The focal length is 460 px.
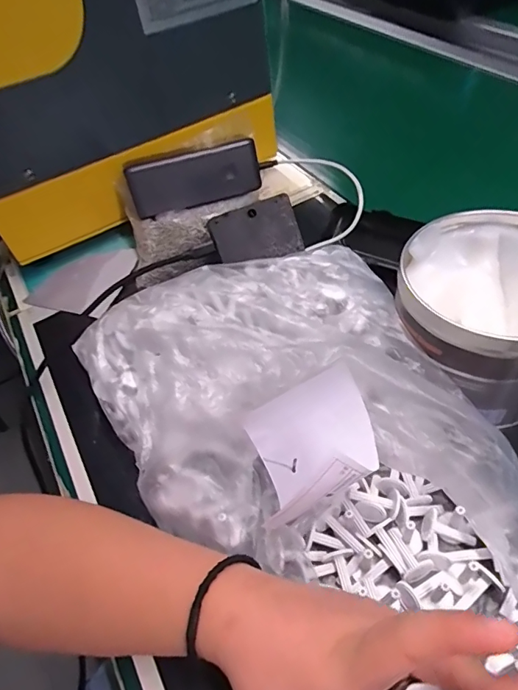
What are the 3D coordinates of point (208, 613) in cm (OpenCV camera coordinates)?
(-2.4, 13.1, 21.7)

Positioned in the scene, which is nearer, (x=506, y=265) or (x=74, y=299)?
(x=506, y=265)

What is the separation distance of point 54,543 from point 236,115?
445mm

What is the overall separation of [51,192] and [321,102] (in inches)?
33.58

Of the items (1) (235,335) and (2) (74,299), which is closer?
(1) (235,335)

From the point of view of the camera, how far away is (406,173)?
1.21 m

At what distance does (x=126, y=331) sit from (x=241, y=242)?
0.426 feet

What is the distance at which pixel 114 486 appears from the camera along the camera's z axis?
34.5 cm

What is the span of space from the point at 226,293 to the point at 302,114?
95.5 cm

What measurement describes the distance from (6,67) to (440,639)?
2.402ft

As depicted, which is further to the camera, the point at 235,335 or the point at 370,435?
the point at 235,335

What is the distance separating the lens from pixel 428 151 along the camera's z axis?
3.779 feet

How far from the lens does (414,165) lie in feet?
3.89

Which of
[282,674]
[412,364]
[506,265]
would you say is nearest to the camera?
[282,674]

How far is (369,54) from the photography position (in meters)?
1.01

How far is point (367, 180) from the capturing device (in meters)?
1.26

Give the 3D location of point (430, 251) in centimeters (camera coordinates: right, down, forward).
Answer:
(13.0, -7.1, 34.5)

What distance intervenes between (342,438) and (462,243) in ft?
0.60

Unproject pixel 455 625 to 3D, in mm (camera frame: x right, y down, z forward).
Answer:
(68, 97, 151)

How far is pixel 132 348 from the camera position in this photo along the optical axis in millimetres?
363

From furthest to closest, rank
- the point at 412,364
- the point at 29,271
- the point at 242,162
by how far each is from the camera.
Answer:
the point at 29,271
the point at 242,162
the point at 412,364

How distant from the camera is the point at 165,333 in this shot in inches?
12.95

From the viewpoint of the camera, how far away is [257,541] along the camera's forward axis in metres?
0.28
